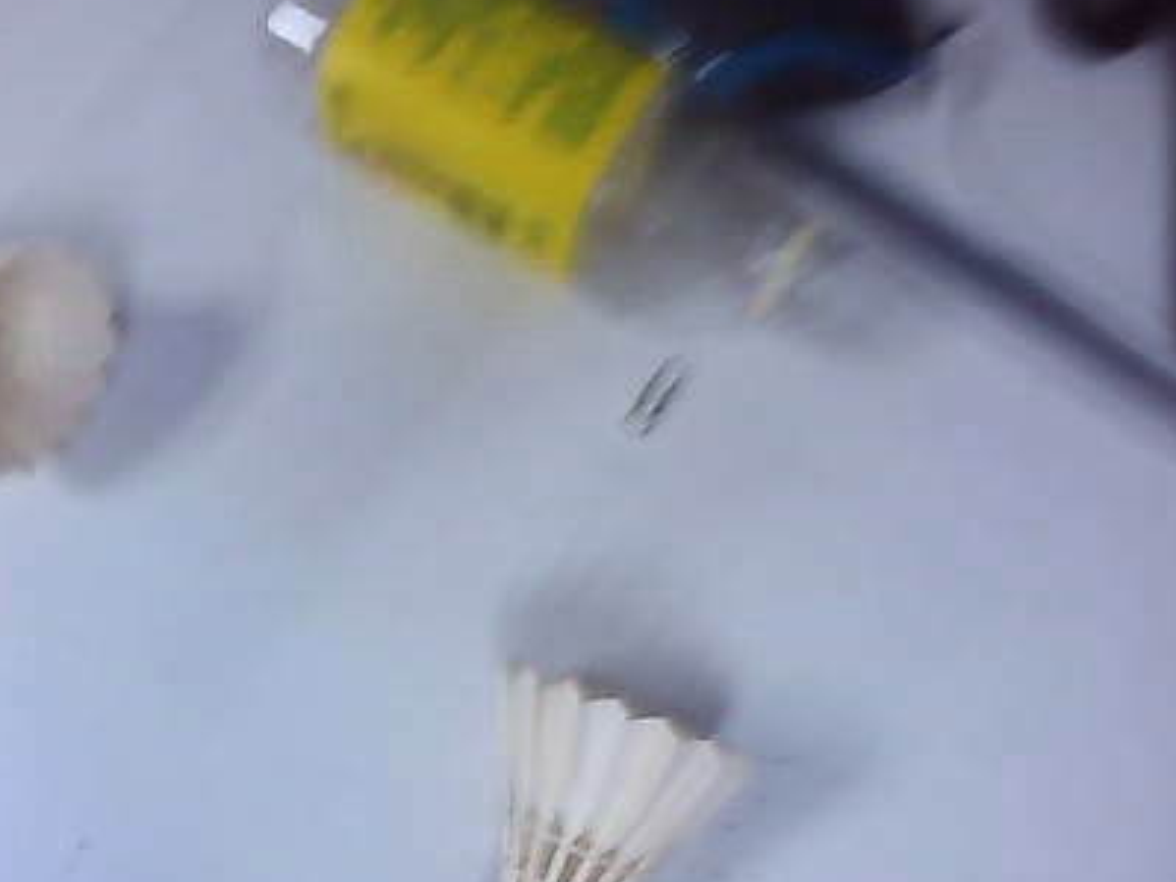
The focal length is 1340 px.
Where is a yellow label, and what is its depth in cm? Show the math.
Pixel: (487, 95)
Opposite edges: (342, 16), (609, 167)
Span in pixels = √((609 - 342)² + (167 - 16)²) = 307 px
Real span ≈ 8.3 cm
Depth = focal length · real span / span in pixels = 1340 · 8.3 / 307 = 36.2 cm
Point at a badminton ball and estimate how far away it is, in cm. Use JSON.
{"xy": [611, 780], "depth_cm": 32.3}
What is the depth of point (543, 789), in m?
0.331
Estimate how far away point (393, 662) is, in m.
0.376
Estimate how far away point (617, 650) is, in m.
0.378
